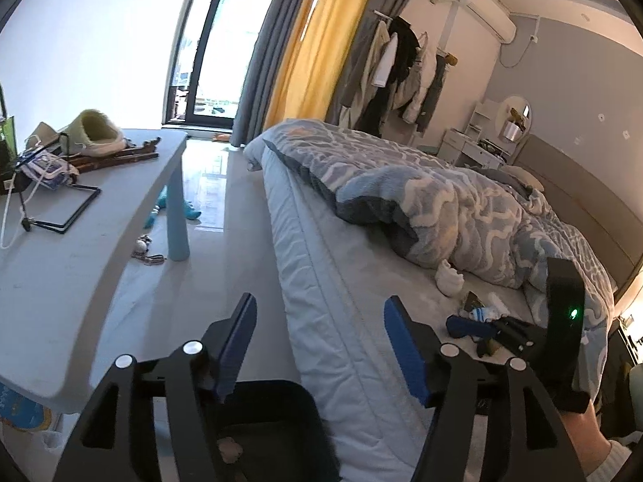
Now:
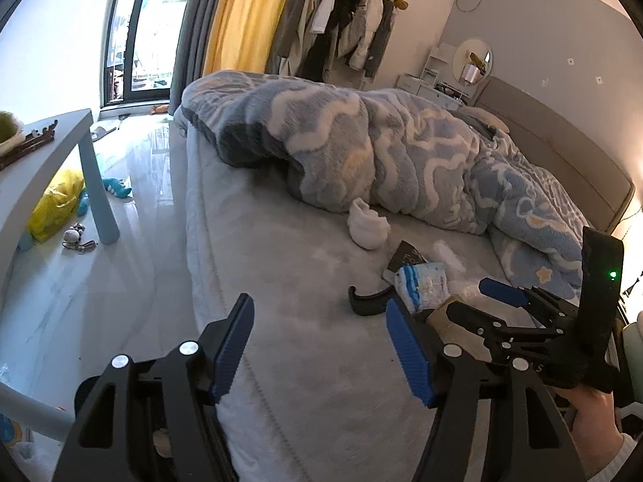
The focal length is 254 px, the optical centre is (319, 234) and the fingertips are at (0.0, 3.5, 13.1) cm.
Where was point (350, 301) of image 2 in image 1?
[447, 328]
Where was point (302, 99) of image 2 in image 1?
[424, 188]
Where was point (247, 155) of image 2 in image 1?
[369, 218]
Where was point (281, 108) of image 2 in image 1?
[411, 194]
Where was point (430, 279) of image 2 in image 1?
[490, 318]
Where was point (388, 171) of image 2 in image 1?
[464, 240]
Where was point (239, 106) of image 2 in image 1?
[375, 183]
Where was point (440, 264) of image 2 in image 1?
[494, 308]
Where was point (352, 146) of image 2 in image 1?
[449, 225]
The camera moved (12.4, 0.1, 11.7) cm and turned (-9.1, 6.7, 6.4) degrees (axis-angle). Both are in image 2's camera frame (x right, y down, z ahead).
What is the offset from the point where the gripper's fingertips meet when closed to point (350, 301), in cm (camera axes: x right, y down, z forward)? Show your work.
In image 1: (447, 328)
Lens distortion: too large to triangulate
Depth ≈ 22.1 cm
Right of the camera ≈ 2.7 cm
Down from the camera ≈ 6.0 cm
Offset = (right, down, depth) − fingertips = (2.7, 6.0, 22.1) − (0.0, 3.5, 13.1) = (2.7, 2.5, 9.0) cm
Is that point where the fingertips would close? no
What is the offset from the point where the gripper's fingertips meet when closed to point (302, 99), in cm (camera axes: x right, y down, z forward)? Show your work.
In image 1: (424, 188)
Lens distortion: too large to triangulate
Depth ≈ 24.5 cm
Right of the camera ≈ -1.8 cm
Down from the camera ≈ -14.5 cm
Offset = (right, down, depth) − fingertips = (-1.8, -14.5, 24.5) − (0.0, 3.5, 13.1) = (-1.8, -18.0, 11.4) cm
Is that point where the fingertips would close? no
